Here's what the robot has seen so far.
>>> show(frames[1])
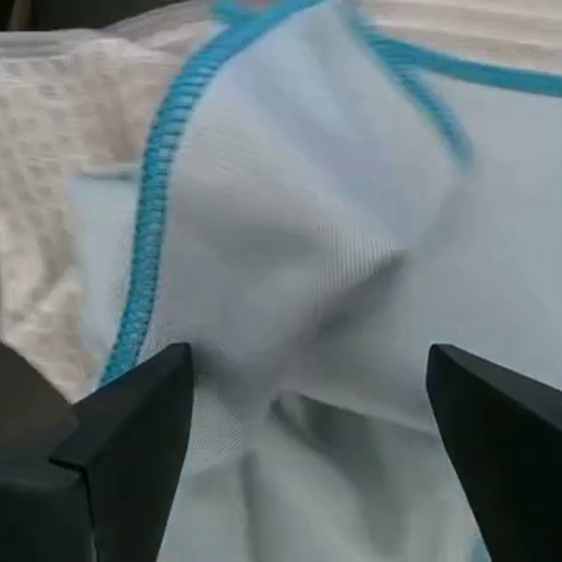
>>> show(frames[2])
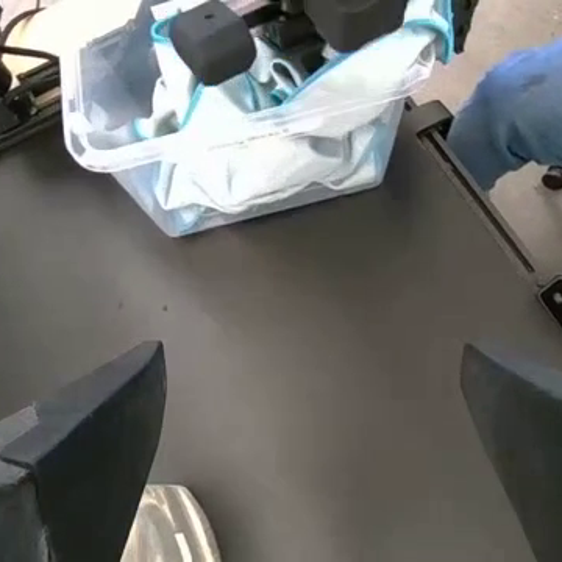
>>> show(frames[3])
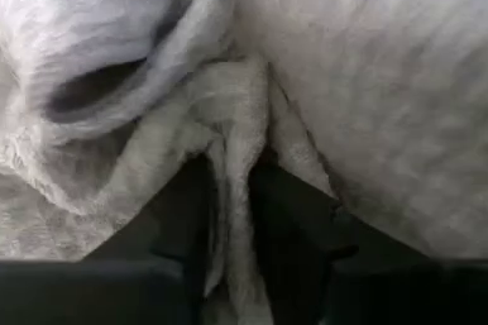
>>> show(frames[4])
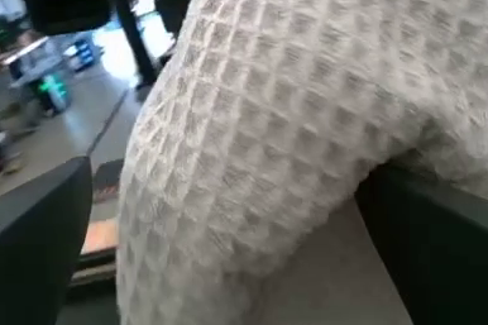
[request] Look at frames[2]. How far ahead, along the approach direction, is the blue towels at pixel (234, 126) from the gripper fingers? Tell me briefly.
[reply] 26.1 cm from the fingertips.
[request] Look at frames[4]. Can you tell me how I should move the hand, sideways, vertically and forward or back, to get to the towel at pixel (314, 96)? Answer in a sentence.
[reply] It needs 1.5 cm right, 3.0 cm up and 1.9 cm back.
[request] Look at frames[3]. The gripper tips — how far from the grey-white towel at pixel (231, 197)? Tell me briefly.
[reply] Something like 2.2 cm.
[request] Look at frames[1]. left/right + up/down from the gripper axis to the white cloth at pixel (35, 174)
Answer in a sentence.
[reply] Adjust 8.1 cm left and 3.5 cm up.
